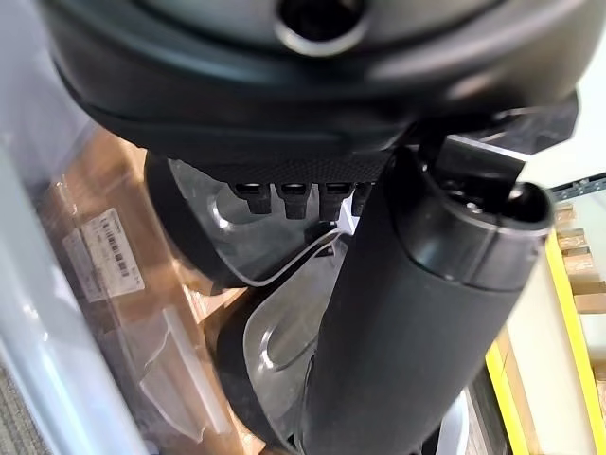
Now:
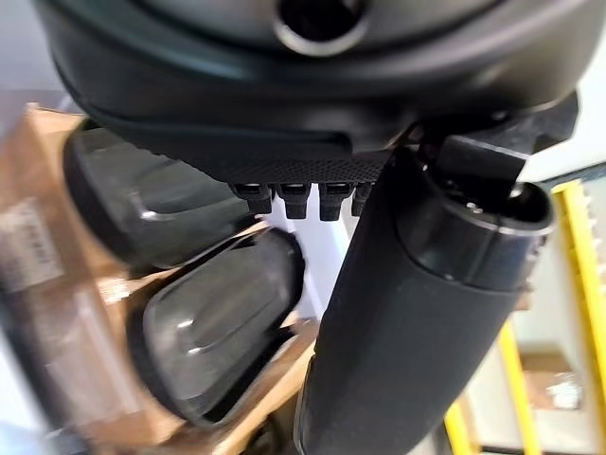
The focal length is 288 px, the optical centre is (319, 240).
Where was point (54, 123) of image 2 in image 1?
hidden
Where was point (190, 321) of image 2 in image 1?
[268, 338]
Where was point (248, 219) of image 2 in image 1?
[317, 225]
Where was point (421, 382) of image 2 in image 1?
on the gripper
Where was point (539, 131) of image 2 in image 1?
on the gripper
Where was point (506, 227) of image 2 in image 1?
on the gripper
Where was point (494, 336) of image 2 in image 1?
on the gripper
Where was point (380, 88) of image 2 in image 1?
on the gripper
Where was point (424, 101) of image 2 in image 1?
on the gripper
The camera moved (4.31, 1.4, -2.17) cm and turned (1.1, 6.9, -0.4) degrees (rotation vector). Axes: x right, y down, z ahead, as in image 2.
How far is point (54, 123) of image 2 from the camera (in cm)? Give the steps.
In image 1: hidden, so can't triangulate
Depth by eye ≈ 23.8 cm
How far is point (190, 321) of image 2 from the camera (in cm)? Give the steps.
In image 1: (268, 338)
Lens distortion: small
With the camera's turn undone = (268, 338) rotated by (-1.1, -6.9, 0.4) degrees = (230, 347)
Parallax in x = 230 - 190 = 40 px
Pixels from centre = 230 - 319 = -89 px
Depth = (focal length · move right - pixels from centre · move ahead) / parallax = (288 · 4.31 - (-89) · (-2.17)) / 40 = (1241.28 - 193.13) / 40 = 1048.15 / 40 = 26.2 cm
